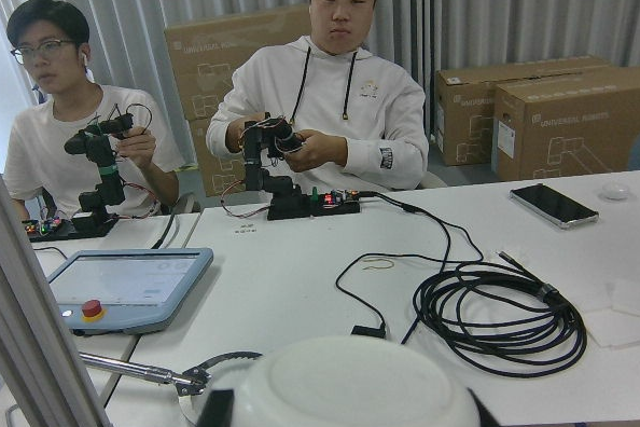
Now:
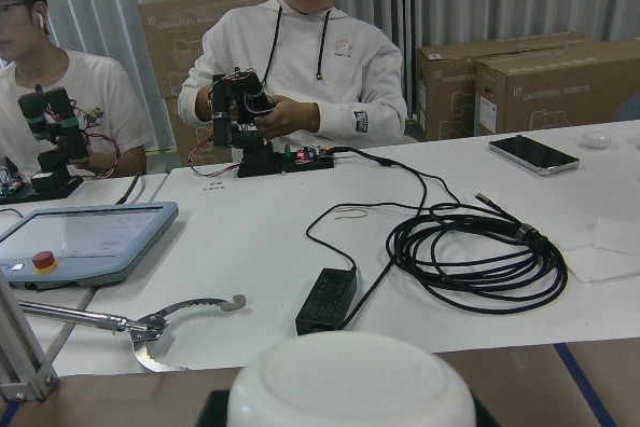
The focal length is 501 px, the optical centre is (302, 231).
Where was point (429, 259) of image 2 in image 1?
[455, 318]
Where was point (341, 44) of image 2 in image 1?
[366, 85]
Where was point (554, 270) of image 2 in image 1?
[574, 333]
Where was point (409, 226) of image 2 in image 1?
[435, 282]
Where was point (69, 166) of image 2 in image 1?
[107, 206]
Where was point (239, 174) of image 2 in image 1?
[269, 216]
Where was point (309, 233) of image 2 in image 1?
[339, 284]
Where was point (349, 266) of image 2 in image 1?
[378, 322]
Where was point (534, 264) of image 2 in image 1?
[555, 327]
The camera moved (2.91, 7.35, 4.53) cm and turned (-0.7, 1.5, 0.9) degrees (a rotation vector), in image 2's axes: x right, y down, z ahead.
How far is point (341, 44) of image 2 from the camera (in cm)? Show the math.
Same point in image 1: (366, 85)
Lens distortion: small
Without the rotation = (366, 85) rotated by (0.7, -1.5, -0.9) degrees = (351, 78)
Shift in y = 78 - 44 = 34 px
Pixels from centre = 78 - 231 = -153 px
Depth = (focal length · move down - pixels from centre · move ahead) / shift = (501 · 7.35 - (-153) · 4.53) / 34 = (3682.35 - (-693.09)) / 34 = 4375.44 / 34 = 128.7 cm
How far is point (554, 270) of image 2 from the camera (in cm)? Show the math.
Same point in image 1: (574, 333)
Lens distortion: small
Without the rotation = (574, 333) rotated by (0.7, -1.5, -0.9) degrees = (558, 321)
Shift in y = 321 - 270 = 51 px
Pixels from centre = 321 - 231 = 90 px
Depth = (focal length · move down - pixels from centre · move ahead) / shift = (501 · 7.35 - 90 · 4.53) / 51 = (3682.35 - 407.7) / 51 = 3274.65 / 51 = 64.2 cm
